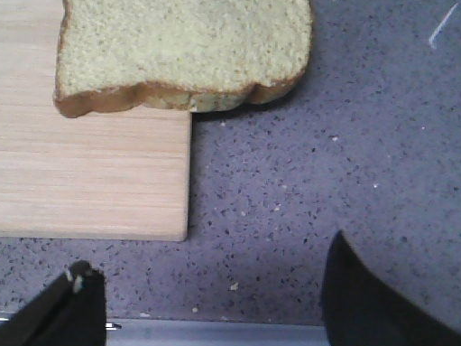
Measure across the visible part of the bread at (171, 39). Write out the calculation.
Physical size ≈ 13.7 cm
Endpoints: (59, 39), (309, 39)
Size in the image = 309 - 59 = 250 px
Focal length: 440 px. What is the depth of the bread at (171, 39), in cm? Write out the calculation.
Distance from the camera = focal length * physical size / size in the image = 440 * 13.7 / 250 = 24.1 cm
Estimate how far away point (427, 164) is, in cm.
25.5
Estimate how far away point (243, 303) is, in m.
0.22
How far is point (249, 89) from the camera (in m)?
0.23
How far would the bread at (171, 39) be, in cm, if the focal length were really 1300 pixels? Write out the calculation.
Distance from the camera = focal length * physical size / size in the image = 1300 * 13.7 / 250 = 71.2 cm
